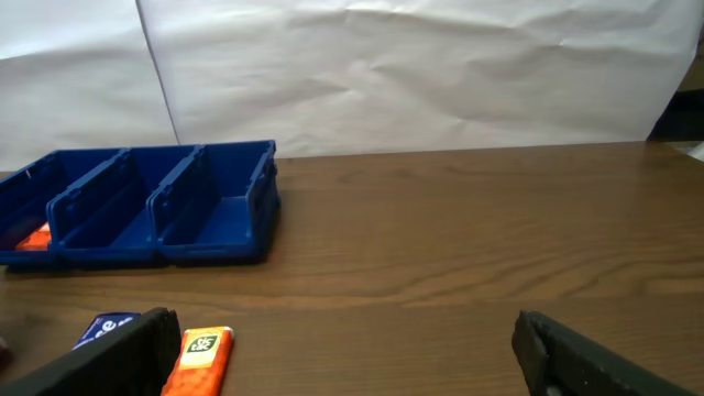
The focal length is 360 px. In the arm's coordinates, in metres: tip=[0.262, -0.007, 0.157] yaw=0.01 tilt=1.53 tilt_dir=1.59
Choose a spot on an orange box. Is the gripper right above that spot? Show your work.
Orange box: pixel (202, 354)
Spot straight below the gripper: below the image
Offset right in the image: about -0.119 m
Offset up in the image: about 0.097 m
Image right, in the arm's axes = (cos(yaw), sin(yaw)) = (cos(0.01), sin(0.01)) = (1.000, 0.010)
Image up, in the arm's axes = (-sin(yaw), cos(yaw)) = (-0.010, 1.000)
Move = offset right * image right + offset up * image up = -0.119 * (1.000, 0.010) + 0.097 * (-0.010, 1.000) = (-0.120, 0.096) m
New position = tip + move = (0.262, -0.007) + (-0.120, 0.096) = (0.142, 0.089) m
Distance to move = sqrt((-0.120)^2 + 0.096^2) = 0.154 m
Lined up (within 0.02 m)? 0.154 >= 0.02, so no
